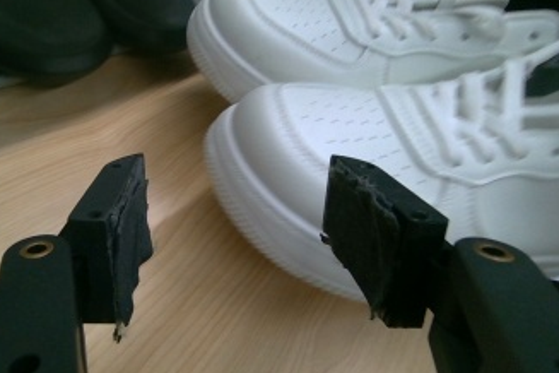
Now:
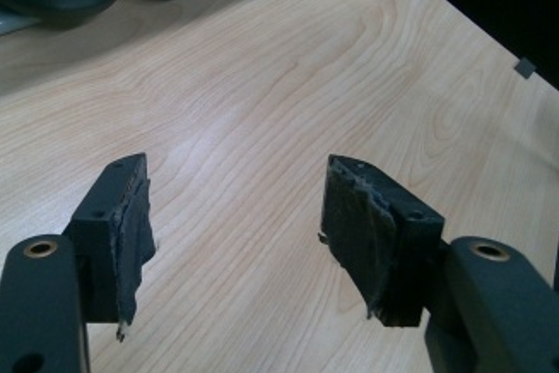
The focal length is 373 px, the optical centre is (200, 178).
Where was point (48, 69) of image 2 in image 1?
[33, 125]
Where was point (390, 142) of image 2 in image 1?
hidden
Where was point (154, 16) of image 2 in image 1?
[138, 73]
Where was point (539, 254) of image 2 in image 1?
hidden
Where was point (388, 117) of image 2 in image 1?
hidden
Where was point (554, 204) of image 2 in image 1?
hidden
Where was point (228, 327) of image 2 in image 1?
out of view
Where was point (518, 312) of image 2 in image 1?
on the gripper
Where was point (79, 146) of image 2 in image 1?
[60, 203]
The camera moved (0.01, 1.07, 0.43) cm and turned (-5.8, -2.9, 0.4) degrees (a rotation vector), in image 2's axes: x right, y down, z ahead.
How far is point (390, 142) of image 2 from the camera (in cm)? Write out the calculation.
In image 1: hidden, so can't triangulate
Depth ≈ 29.4 cm
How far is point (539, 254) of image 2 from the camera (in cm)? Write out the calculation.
In image 1: hidden, so can't triangulate
Depth ≈ 29.1 cm
